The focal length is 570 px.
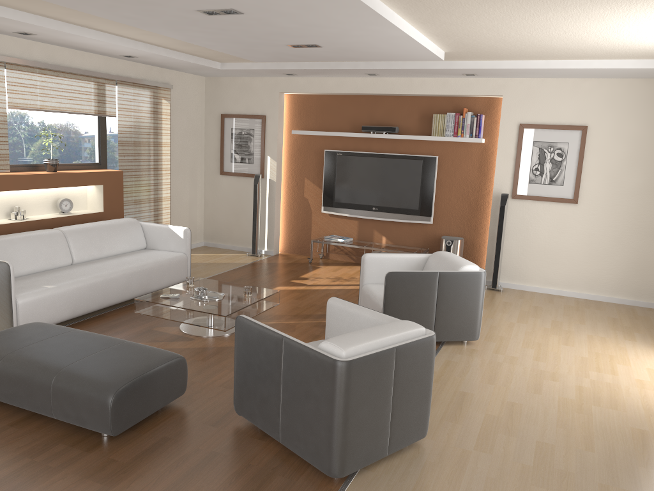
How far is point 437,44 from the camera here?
5.18 metres

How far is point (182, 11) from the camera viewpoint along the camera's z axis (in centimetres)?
394

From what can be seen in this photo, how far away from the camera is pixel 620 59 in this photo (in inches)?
215

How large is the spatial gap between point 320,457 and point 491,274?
4.80m

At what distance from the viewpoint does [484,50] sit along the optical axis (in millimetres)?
5358

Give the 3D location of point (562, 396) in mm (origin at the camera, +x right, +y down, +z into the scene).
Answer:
(1649, 1054, 3970)

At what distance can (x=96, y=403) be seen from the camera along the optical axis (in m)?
3.01

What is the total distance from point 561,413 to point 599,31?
2.84 meters

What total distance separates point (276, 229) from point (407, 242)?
6.30 ft

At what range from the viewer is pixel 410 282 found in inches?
183

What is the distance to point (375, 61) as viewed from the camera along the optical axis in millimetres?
5850

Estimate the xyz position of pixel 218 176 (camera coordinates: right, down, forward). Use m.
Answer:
(-1.63, -1.03, 8.46)

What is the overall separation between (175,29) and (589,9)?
312 centimetres

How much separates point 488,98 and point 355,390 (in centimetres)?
533

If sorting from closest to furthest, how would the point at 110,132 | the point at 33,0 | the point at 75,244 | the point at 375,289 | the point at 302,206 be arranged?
the point at 33,0
the point at 375,289
the point at 75,244
the point at 110,132
the point at 302,206

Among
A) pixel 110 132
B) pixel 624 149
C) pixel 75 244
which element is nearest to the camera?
pixel 75 244

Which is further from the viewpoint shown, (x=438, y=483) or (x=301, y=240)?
(x=301, y=240)

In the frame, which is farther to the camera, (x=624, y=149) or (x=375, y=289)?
(x=624, y=149)

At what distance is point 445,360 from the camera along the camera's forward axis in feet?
14.9

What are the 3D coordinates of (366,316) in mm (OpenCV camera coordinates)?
(246, 434, 3485)

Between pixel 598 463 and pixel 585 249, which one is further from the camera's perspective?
pixel 585 249

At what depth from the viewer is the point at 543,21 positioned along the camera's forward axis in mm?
4059

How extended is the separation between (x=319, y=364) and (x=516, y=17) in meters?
2.85
